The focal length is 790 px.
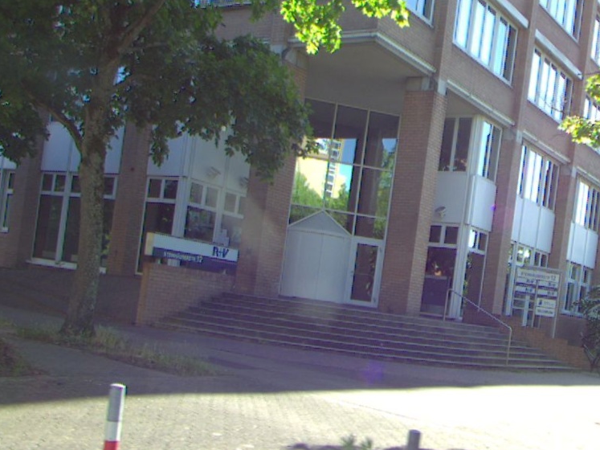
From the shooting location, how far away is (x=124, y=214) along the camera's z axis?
25532 mm

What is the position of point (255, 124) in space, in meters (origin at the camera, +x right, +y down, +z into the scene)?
(-0.70, -1.61, 13.89)

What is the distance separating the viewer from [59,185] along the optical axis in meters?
30.0

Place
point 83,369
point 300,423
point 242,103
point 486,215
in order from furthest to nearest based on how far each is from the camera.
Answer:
point 486,215
point 242,103
point 83,369
point 300,423

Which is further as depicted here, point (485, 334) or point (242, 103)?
point (485, 334)

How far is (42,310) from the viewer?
63.9 ft

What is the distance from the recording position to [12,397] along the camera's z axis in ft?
26.4

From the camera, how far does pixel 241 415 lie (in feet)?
27.1

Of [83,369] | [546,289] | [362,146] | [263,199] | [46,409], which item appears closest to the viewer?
[46,409]

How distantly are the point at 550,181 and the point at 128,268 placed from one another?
53.2 feet

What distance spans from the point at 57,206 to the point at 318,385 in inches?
796

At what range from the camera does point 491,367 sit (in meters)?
19.2

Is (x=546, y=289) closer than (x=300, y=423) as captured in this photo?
No

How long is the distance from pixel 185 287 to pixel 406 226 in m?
6.51

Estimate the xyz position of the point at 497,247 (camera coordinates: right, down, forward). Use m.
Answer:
(6.73, 0.72, 26.48)

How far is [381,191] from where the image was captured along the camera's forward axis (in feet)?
98.3

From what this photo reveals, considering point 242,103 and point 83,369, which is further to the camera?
point 242,103

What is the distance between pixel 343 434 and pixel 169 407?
1847 millimetres

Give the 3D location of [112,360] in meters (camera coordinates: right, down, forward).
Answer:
(-2.65, 1.89, 11.76)

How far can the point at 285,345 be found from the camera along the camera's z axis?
17734 millimetres

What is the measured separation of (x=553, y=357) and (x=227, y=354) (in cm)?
1318

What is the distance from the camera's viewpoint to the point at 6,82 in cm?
1418

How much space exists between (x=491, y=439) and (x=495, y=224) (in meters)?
18.3
